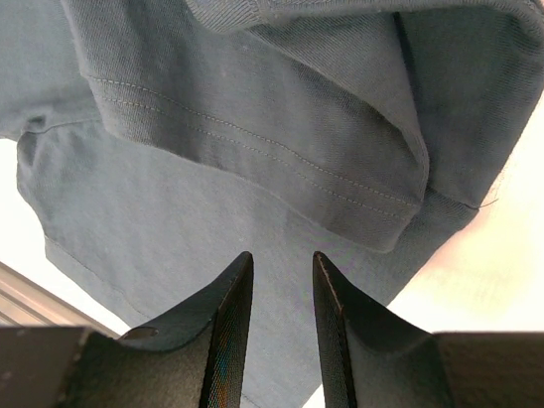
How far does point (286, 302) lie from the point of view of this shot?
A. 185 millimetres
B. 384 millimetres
A
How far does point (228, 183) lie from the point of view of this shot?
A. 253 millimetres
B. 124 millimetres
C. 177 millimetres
C
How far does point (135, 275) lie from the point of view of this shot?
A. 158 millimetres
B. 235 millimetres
B
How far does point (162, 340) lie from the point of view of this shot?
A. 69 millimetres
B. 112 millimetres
A
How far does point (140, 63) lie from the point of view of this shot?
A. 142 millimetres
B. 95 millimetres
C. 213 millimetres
A
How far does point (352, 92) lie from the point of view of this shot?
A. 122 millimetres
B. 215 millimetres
A
